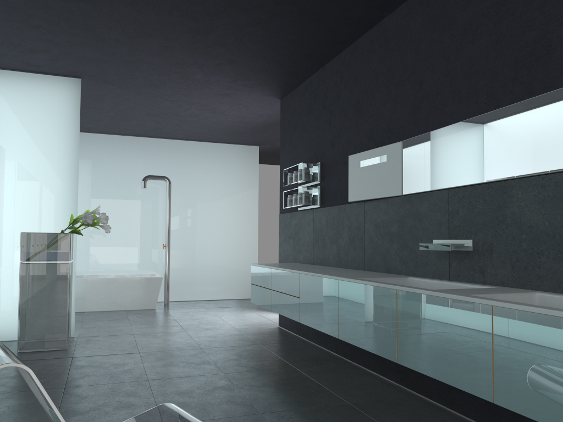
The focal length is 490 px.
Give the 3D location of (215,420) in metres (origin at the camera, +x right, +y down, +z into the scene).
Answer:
(-0.51, 1.55, 3.80)

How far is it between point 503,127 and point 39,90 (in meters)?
6.23

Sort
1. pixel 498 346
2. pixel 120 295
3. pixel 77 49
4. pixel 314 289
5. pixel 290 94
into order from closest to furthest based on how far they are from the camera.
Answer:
pixel 498 346
pixel 314 289
pixel 77 49
pixel 290 94
pixel 120 295

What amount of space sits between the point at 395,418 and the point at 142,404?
212cm

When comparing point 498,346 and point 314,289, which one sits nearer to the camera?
point 498,346

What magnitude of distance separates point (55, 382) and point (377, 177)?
3.84 m

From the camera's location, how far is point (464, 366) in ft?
9.43

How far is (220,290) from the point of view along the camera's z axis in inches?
458

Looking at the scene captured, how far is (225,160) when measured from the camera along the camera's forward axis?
38.7 feet

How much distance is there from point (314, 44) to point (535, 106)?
3.22 m

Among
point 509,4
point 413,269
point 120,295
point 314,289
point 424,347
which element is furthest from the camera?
point 120,295

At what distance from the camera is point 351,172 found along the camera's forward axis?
18.2 ft

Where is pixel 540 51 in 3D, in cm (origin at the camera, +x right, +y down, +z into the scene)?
(176, -116, 332)

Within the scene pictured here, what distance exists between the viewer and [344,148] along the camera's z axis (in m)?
6.00

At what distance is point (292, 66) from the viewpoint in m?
6.64

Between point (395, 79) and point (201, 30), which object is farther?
point (201, 30)

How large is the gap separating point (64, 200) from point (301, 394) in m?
4.58

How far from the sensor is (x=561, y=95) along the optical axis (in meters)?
3.11

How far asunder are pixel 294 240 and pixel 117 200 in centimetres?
525

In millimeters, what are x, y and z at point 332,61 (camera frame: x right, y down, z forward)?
(670, -2092, 6354)

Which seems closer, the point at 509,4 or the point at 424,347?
the point at 424,347

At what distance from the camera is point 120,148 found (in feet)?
36.0

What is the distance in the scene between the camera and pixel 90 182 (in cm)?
1074
